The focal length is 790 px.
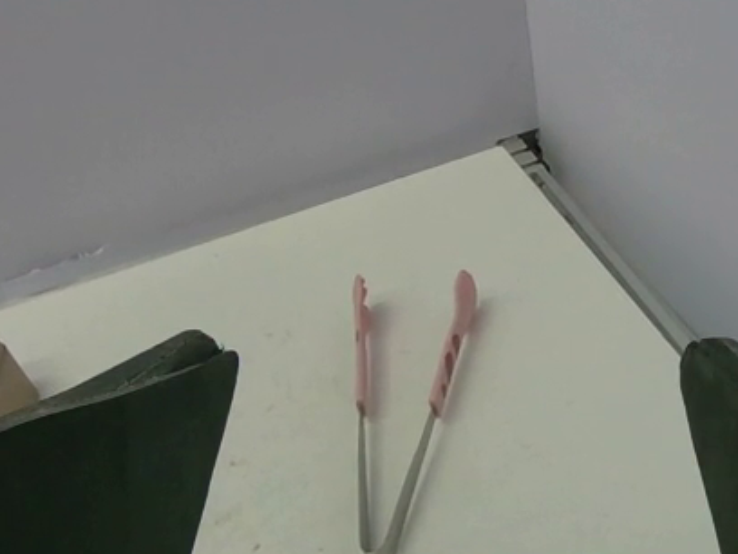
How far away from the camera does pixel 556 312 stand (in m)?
0.598

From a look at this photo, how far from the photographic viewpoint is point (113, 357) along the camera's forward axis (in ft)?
2.254

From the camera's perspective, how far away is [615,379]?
0.533 m

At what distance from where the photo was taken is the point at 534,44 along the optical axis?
2.513 feet

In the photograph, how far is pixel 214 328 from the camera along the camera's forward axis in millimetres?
684

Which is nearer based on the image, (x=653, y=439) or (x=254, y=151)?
(x=653, y=439)

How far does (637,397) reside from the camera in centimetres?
51.8

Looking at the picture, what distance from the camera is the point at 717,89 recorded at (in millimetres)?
478

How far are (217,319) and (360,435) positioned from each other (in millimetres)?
202

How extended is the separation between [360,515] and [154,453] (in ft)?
1.319

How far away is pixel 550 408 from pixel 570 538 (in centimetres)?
9.9

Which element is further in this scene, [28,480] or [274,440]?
[274,440]

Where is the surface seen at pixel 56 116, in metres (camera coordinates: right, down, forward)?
(-0.273, -0.142, 0.727)

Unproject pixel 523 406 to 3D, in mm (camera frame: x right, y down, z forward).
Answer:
(108, 89, 538)

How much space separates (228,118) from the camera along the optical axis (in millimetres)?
761

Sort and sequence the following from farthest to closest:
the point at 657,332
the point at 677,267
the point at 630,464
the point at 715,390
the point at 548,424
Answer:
the point at 677,267, the point at 657,332, the point at 548,424, the point at 630,464, the point at 715,390

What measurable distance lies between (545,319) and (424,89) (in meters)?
0.302

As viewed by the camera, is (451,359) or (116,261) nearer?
(451,359)

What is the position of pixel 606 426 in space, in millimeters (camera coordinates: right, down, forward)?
(157, 98, 505)

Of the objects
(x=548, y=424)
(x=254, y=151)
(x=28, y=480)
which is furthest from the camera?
(x=254, y=151)

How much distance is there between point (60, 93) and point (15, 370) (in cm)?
24.2

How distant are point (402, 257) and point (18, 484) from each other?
61.6cm

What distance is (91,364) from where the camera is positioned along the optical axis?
0.685 metres
